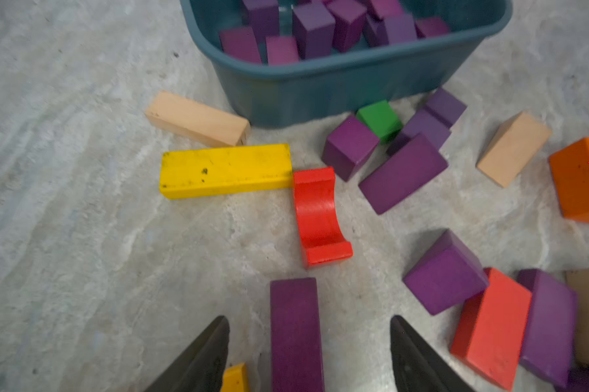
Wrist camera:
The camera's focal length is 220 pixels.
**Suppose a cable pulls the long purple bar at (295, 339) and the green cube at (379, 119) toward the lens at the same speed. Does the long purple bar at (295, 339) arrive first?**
Yes.

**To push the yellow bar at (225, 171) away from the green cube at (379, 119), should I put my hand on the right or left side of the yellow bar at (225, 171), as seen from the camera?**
Right.

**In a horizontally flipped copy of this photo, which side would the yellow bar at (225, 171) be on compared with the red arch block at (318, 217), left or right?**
Right.

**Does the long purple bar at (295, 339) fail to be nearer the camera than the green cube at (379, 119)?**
No.

